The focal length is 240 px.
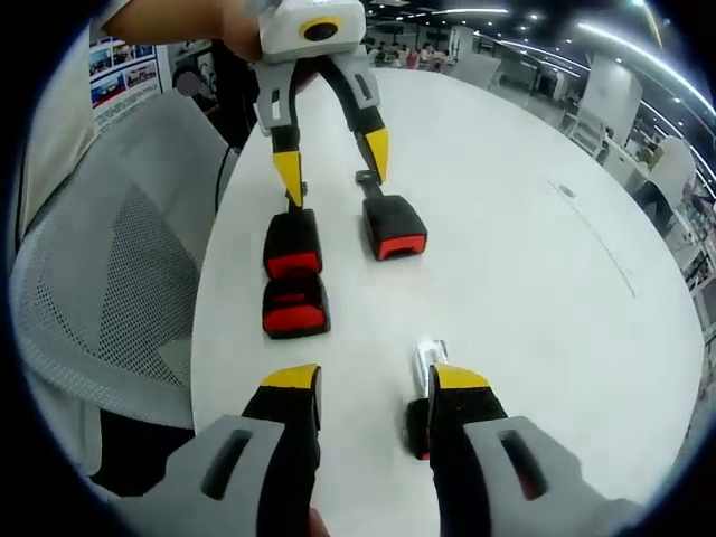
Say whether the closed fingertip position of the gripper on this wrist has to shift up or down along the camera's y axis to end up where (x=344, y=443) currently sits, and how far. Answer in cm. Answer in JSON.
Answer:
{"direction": "down", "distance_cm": 6.2}

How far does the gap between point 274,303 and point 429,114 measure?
554 millimetres

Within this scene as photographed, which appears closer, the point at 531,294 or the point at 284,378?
the point at 284,378

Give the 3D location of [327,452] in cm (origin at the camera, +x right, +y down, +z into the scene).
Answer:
(-2.7, 13.1, 13.1)

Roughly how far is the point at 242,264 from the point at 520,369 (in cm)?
29.3

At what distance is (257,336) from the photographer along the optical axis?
0.182 m

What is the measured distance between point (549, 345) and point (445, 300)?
5.04 inches

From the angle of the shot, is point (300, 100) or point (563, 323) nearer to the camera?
point (563, 323)

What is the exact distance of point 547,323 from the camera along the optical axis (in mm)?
194

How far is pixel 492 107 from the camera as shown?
60.1cm

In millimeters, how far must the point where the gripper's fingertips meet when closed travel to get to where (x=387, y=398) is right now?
49

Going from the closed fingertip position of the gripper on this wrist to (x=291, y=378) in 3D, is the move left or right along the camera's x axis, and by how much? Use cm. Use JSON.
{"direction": "left", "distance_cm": 3.6}

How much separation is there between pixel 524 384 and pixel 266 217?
33.0 centimetres

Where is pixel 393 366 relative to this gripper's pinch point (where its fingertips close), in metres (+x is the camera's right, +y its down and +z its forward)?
(0.018, 0.014, 0.048)

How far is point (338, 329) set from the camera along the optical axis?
0.627ft

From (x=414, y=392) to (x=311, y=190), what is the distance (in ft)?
0.873

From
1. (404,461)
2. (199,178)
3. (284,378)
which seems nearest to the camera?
(284,378)

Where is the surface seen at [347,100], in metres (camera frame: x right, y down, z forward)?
(-0.016, -0.147, 0.168)

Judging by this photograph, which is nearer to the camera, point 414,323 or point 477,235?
point 414,323

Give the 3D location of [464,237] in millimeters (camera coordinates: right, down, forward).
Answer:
(116, -37, 258)

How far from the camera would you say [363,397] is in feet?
0.518

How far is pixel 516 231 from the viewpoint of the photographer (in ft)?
0.875

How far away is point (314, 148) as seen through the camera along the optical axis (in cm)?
37.1

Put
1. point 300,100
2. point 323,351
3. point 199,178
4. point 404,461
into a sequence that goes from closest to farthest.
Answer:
1. point 404,461
2. point 323,351
3. point 199,178
4. point 300,100

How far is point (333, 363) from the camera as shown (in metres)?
0.173

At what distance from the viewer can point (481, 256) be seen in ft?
0.798

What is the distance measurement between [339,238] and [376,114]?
13.3 cm
